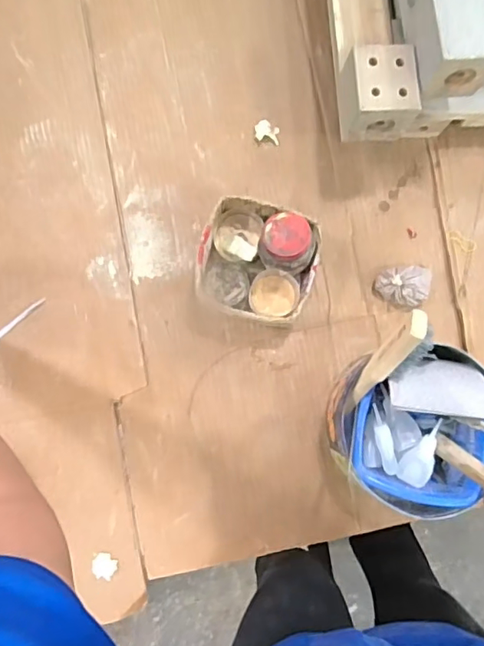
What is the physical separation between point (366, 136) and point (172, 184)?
0.809 ft

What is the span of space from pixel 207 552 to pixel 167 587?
0.731 meters

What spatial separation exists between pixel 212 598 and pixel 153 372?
0.827 meters

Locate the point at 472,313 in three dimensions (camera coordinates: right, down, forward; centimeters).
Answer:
(29.2, -1.2, 64.0)

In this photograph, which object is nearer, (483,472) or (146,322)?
(483,472)

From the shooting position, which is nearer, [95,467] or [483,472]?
[483,472]

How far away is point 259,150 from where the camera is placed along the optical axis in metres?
0.664

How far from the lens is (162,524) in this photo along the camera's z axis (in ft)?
2.000

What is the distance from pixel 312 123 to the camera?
67.3 centimetres

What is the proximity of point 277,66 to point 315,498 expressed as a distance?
56.3cm

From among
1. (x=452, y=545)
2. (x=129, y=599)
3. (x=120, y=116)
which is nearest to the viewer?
(x=129, y=599)

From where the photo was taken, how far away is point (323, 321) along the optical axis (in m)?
0.641

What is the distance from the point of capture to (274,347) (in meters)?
0.633

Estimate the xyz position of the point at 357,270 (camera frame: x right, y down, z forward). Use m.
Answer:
(0.149, -0.067, 0.651)

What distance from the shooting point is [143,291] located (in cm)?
63.8

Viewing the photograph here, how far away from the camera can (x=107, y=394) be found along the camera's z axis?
619 mm

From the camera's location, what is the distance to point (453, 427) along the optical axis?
1.965 feet

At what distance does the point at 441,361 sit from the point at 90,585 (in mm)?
479

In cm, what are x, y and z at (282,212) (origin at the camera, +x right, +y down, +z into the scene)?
(4.6, -12.4, 56.9)

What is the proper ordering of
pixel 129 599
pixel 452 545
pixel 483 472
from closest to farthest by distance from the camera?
pixel 483 472 → pixel 129 599 → pixel 452 545

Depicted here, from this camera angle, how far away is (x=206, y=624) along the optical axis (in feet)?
3.989

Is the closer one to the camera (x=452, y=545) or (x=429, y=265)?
(x=429, y=265)

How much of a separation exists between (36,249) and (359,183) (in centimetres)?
41.9
